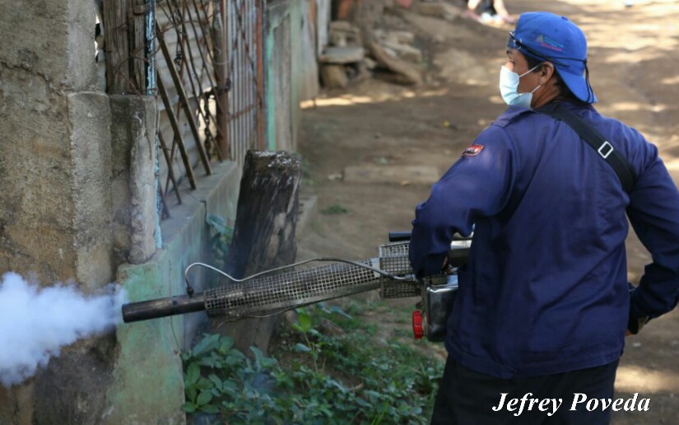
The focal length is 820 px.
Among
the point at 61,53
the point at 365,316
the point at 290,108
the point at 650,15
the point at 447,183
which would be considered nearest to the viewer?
the point at 447,183

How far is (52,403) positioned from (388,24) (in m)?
14.8

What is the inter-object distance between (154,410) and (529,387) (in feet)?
4.96

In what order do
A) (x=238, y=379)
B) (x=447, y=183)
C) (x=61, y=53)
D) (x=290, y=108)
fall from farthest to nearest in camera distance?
(x=290, y=108) > (x=238, y=379) > (x=61, y=53) > (x=447, y=183)

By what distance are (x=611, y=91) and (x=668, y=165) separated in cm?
414

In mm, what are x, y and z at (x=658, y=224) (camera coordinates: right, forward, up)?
(1001, 2561, -37)

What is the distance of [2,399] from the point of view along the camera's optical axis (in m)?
3.12

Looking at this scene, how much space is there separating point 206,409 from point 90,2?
1.65 meters

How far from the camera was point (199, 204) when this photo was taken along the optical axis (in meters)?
4.16

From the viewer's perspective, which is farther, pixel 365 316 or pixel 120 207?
pixel 365 316

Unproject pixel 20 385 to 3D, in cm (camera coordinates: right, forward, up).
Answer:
(-121, 310, -65)

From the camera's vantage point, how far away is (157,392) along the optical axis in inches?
127

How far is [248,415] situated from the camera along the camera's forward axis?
3375mm

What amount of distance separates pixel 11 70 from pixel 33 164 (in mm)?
335

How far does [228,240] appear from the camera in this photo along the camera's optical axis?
14.3 feet

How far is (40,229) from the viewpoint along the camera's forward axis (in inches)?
117

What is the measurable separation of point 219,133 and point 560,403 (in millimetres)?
3388

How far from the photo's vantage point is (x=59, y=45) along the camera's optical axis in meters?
2.80

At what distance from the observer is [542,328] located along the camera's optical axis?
243cm

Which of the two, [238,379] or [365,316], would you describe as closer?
[238,379]

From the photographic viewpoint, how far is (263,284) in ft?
10.0

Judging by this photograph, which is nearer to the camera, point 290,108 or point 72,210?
point 72,210

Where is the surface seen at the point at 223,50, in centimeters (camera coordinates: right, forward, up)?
(-75, 529, 105)
